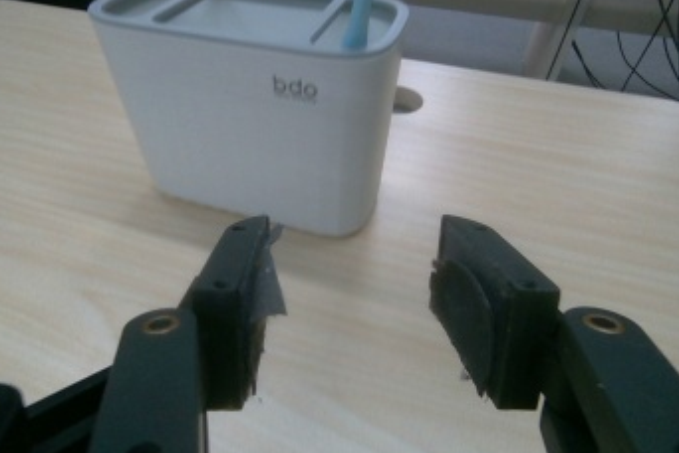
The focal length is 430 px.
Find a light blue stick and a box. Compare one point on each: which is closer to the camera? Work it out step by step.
Light blue stick: at (356, 14), depth ≈ 17.0 cm
Box: at (253, 110), depth ≈ 20.4 cm
Depths: 17.0 < 20.4
Closer: light blue stick
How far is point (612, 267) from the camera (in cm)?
24.0
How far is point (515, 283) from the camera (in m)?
0.07
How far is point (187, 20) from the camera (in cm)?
23.3
